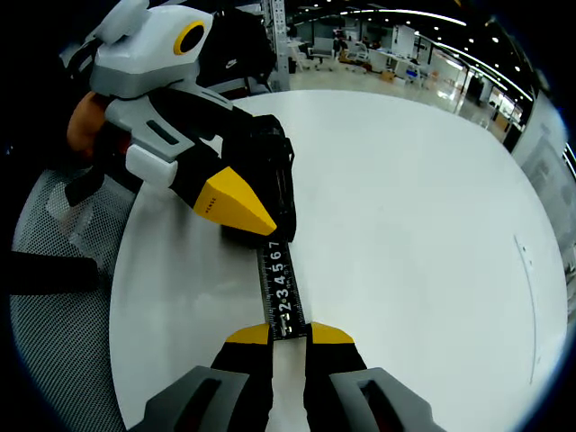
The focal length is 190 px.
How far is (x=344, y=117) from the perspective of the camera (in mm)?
270

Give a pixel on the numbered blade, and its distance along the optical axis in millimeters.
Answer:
(276,292), 116 millimeters

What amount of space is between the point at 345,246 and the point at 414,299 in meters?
0.079

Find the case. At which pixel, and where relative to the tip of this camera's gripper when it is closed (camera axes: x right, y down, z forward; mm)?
(268, 180), offset (-18, -93, -8)

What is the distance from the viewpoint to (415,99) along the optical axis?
7.014 feet

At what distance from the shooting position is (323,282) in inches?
5.65

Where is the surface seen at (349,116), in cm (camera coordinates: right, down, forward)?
(10.1, -19.2, 27.2)

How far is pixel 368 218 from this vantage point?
0.170 metres

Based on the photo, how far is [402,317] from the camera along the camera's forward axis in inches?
4.83

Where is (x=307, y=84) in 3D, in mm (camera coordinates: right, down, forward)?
(265, -2222, 2289)

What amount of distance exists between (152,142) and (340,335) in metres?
0.146

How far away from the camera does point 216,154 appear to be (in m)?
0.104

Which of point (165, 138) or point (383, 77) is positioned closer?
point (165, 138)

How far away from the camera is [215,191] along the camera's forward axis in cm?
9.6

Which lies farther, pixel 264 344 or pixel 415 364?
pixel 415 364

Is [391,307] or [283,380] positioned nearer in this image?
[283,380]

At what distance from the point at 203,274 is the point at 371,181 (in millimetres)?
193

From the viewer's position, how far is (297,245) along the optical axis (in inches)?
6.33

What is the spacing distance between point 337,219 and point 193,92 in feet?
0.598
